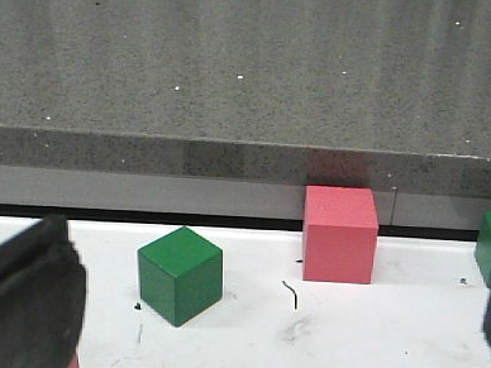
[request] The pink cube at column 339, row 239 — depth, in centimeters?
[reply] approx. 51.6 centimeters
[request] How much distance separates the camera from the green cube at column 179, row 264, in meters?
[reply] approx. 0.472 meters
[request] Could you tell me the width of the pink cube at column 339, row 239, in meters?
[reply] approx. 0.060 meters
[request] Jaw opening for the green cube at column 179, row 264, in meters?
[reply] approx. 0.074 meters
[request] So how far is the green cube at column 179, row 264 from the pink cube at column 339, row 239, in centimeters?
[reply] approx. 13.3 centimeters
